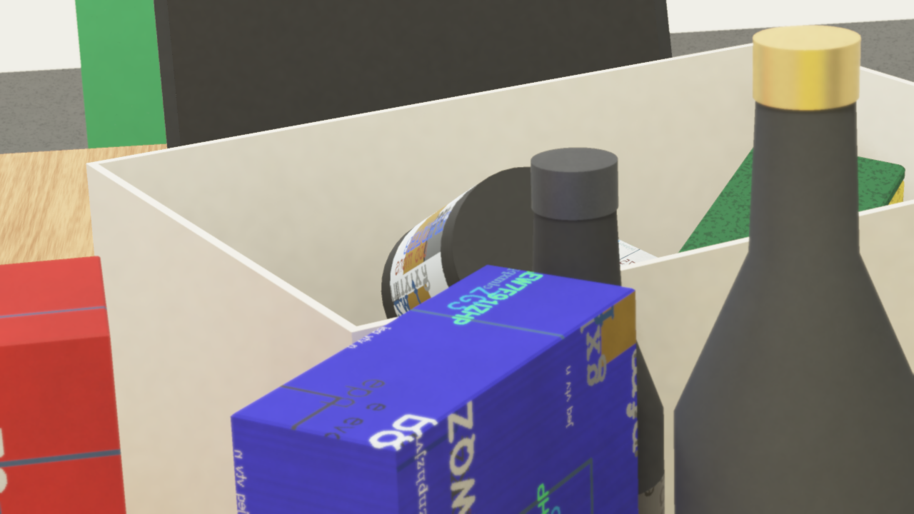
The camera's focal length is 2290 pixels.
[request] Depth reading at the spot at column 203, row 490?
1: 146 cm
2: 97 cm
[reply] 2
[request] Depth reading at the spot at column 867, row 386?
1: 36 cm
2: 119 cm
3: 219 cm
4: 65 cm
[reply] 4
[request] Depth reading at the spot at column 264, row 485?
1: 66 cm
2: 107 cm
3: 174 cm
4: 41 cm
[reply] 1
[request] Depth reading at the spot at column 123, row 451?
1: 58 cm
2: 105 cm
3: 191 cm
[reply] 2
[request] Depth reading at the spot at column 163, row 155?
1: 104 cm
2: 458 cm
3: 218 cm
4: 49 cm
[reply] 1
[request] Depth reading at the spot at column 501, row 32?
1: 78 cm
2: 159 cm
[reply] 2
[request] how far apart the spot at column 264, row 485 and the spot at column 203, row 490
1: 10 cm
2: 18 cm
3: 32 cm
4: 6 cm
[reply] 3
